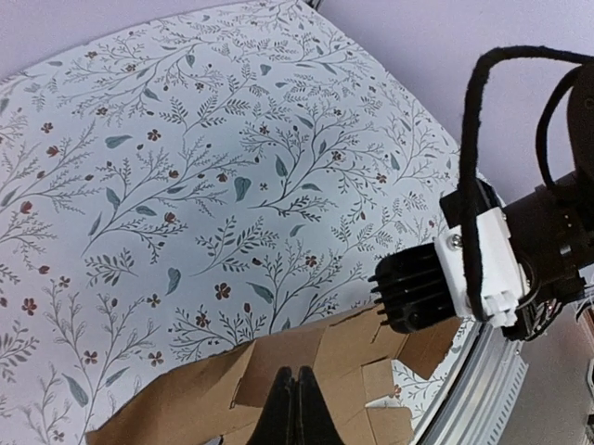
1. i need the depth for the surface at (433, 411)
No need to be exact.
32 cm
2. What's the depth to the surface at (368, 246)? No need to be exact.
39 cm
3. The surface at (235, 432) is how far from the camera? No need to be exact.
23 cm
